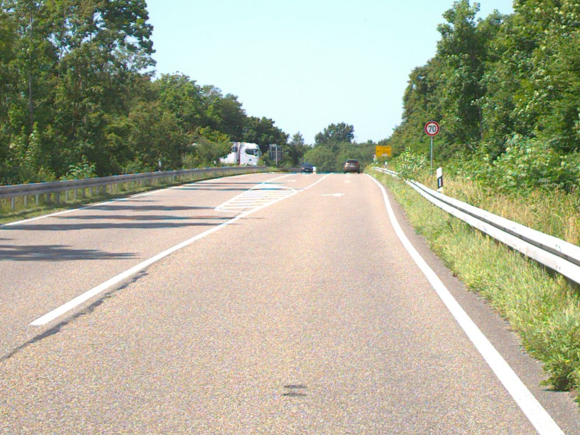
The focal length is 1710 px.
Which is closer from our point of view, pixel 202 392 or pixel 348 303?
pixel 202 392

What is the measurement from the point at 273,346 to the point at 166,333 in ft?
4.33

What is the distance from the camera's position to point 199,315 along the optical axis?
16325 millimetres

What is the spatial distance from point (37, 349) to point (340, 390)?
10.3ft

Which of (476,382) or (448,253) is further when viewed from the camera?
(448,253)

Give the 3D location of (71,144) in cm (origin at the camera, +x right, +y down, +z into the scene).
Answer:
(-1022, -341, 8038)

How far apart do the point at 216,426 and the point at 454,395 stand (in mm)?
1978

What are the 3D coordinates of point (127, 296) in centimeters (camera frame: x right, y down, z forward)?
(-171, 83, 1815)

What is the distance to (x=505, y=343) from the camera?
14069mm

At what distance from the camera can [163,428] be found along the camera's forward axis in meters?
9.73

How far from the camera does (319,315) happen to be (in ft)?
54.1

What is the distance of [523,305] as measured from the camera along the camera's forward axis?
15.8 meters

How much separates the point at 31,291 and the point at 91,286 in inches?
33.2

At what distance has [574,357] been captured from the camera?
1110 cm

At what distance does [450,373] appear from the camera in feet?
39.9

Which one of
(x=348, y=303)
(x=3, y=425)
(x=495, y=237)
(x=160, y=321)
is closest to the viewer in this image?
(x=3, y=425)

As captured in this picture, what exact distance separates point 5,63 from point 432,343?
48274 millimetres

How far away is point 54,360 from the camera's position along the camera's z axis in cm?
1285

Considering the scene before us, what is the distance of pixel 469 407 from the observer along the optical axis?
10.5m

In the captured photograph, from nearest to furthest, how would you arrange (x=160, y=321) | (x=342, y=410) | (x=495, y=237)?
1. (x=342, y=410)
2. (x=160, y=321)
3. (x=495, y=237)

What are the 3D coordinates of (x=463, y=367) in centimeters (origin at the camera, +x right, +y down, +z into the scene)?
(127, 110, 1254)

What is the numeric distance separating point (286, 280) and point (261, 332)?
597 cm

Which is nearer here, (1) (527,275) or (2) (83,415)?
(2) (83,415)
